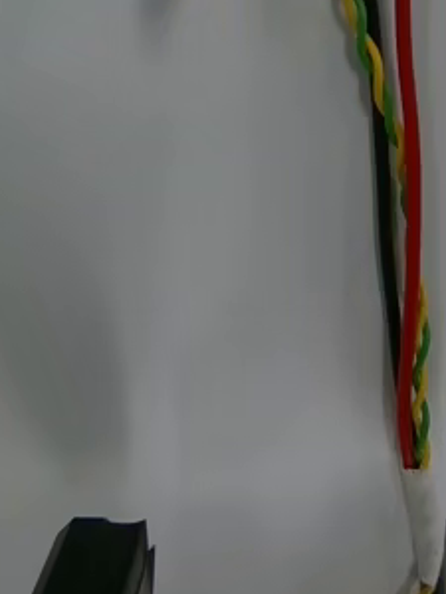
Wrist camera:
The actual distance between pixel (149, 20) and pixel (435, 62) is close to 37 mm.
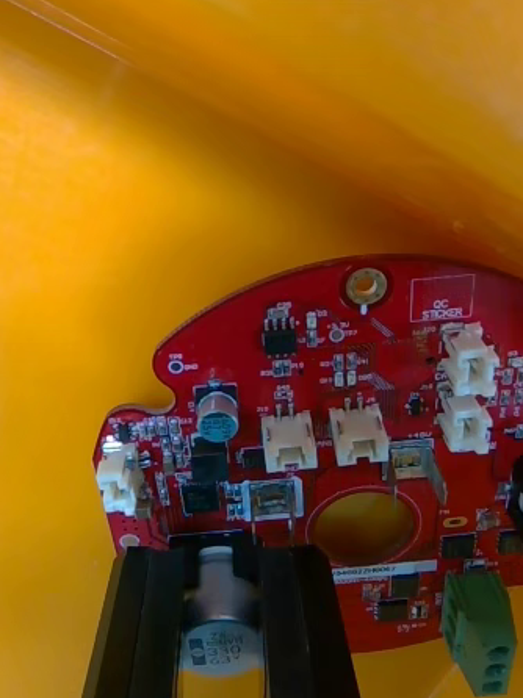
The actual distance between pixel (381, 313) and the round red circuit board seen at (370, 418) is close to 18 mm.
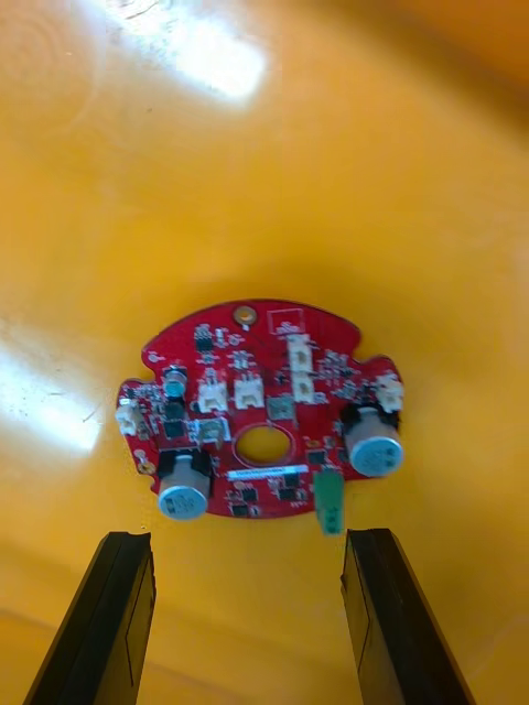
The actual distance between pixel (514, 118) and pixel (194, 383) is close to 118 mm.
